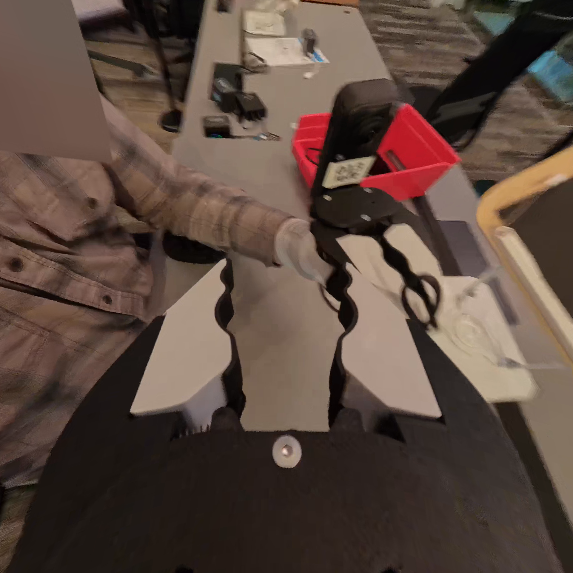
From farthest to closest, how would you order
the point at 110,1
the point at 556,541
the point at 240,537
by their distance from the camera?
the point at 110,1 → the point at 556,541 → the point at 240,537

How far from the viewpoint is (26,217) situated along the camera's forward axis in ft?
0.724

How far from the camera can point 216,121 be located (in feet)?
2.099

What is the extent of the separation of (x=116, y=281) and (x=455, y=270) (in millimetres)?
603

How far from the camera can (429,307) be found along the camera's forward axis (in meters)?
0.153

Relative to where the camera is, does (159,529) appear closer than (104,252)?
Yes

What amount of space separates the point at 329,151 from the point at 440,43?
4313 mm

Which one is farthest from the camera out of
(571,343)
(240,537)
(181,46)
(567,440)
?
(181,46)

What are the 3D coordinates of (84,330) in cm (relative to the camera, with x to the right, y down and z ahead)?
(-22.1, 4.8, 26.3)

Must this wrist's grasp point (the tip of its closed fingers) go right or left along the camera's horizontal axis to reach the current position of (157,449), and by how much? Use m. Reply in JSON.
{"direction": "left", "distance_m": 0.028}

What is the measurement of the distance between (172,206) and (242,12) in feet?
4.492

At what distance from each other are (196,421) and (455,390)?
0.071m

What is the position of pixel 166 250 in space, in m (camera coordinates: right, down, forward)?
(-0.220, -0.065, 0.441)

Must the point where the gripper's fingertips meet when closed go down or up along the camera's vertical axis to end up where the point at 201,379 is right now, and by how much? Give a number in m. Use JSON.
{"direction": "down", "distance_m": 0.041}

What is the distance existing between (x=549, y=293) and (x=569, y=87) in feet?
13.418

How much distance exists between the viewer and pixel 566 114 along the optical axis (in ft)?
7.796

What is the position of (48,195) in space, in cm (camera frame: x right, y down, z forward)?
(-23.3, -8.9, 23.6)

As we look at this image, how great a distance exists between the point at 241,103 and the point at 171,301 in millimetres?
683

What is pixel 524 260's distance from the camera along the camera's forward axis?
0.290m

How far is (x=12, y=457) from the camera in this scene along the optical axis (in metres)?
0.244

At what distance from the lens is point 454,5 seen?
11.436 ft

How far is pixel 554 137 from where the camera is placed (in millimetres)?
2173

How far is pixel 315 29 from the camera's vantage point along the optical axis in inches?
43.26

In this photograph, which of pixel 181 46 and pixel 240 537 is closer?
pixel 240 537

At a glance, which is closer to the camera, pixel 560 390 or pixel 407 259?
pixel 407 259

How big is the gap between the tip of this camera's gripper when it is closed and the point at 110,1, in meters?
0.659

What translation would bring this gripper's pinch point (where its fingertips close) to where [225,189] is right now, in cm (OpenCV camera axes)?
(-9.3, -13.3, 21.5)
